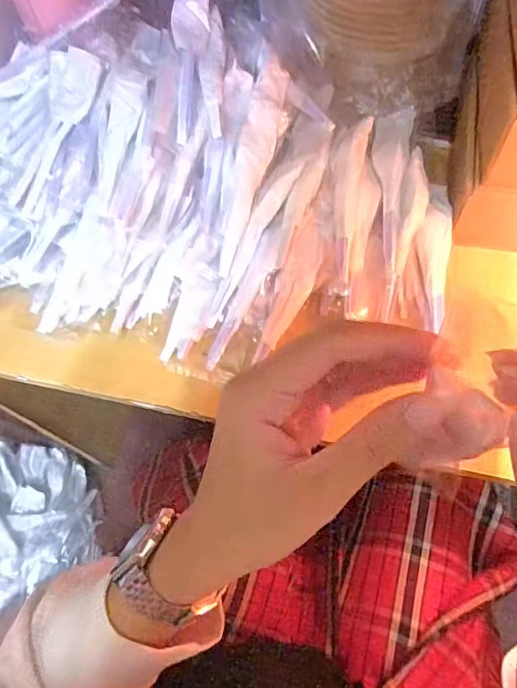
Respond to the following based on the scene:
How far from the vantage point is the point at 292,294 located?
1.435 feet

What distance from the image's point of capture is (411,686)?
1.263 ft

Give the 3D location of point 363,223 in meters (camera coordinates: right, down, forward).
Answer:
(0.095, -0.110, 0.454)

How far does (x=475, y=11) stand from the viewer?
17.19 inches

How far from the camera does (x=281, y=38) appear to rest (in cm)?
49.0

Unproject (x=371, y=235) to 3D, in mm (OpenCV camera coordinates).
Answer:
(103, -98, 454)

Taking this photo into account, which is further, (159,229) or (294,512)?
(159,229)

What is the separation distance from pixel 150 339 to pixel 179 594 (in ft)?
0.88

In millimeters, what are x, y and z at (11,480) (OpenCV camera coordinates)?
(-469, 261, 934)

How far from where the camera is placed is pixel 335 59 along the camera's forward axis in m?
0.48

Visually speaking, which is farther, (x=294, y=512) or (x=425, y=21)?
(x=425, y=21)

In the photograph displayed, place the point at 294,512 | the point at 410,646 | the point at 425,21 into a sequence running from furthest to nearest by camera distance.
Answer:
1. the point at 425,21
2. the point at 410,646
3. the point at 294,512

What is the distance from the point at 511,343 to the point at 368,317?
137 mm

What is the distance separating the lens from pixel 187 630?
0.886 feet

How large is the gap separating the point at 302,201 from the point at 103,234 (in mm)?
174

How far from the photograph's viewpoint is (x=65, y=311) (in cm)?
45.0

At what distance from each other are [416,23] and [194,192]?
251 mm

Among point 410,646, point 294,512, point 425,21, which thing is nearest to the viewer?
point 294,512

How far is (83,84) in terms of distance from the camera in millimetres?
443

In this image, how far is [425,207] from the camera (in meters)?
0.45

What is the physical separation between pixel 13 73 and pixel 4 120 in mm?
48

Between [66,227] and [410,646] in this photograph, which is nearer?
[410,646]

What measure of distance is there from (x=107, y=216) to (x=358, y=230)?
0.22 meters
